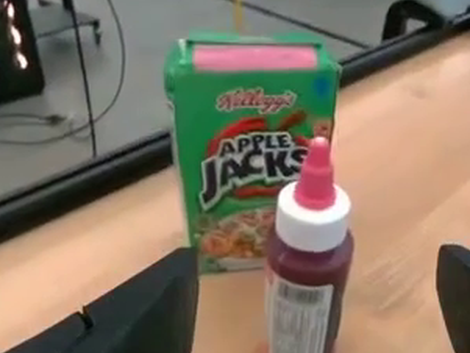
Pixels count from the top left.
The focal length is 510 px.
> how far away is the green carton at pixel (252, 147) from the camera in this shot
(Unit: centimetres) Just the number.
24.1
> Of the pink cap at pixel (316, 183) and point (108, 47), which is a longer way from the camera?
point (108, 47)
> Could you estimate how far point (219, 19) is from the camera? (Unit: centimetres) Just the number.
314.9
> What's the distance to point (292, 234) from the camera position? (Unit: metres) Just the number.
0.183
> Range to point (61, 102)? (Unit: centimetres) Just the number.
226.4
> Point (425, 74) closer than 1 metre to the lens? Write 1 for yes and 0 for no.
1
